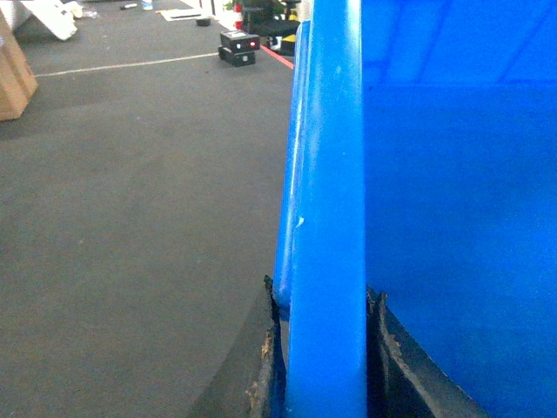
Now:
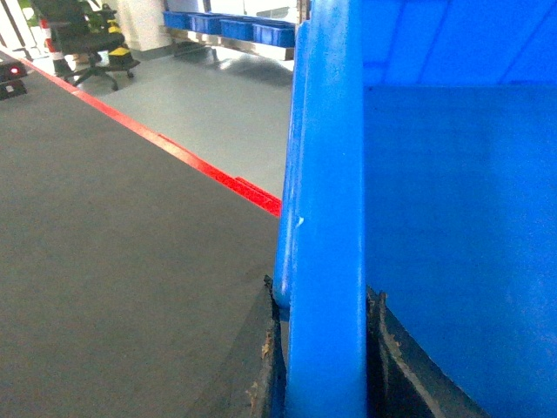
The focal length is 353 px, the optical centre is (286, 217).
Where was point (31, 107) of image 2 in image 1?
[259, 76]
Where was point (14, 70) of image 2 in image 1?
[252, 44]
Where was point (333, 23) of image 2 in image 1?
moved
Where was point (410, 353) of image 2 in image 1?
on the gripper
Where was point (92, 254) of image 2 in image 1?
hidden
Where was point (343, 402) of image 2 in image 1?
on the gripper
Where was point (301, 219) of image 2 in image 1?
moved
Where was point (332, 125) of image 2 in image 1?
moved
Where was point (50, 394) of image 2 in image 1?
hidden
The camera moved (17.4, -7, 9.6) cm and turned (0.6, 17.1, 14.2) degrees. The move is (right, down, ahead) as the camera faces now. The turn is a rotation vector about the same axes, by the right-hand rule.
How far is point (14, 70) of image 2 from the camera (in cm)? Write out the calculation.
In image 1: (252, 44)
Lens distortion: small
Corrected for the turn = (252, 44) rotated by (-0.6, -17.1, -14.2) degrees = (94, 61)
Parallax in x = 94 - 14 = 80 px
Pixels from centre = 94 - 286 = -192 px
Depth = (focal length * move right - pixels from centre * move ahead) / parallax = (353 * 17.4 - (-192) * 9.6) / 80 = (6142.2 - (-1843.2)) / 80 = 7985.4 / 80 = 99.8 cm
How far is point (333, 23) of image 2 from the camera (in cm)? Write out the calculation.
In image 1: it moved, so can't triangulate
Estimated depth ≈ 10.5 cm
